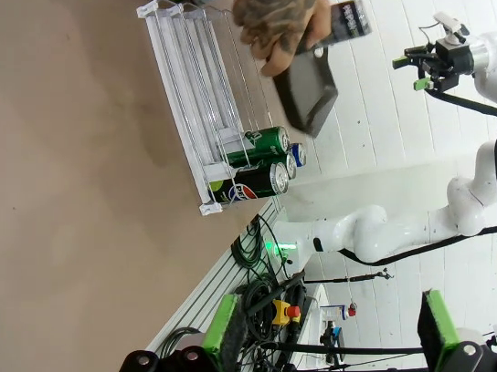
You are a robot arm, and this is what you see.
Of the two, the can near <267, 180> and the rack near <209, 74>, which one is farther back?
It's the rack.
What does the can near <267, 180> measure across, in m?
0.052 metres wide.
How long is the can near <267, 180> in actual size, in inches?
Maybe 5.5 inches.
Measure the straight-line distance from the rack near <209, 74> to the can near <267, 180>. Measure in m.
They're about 0.274 metres apart.
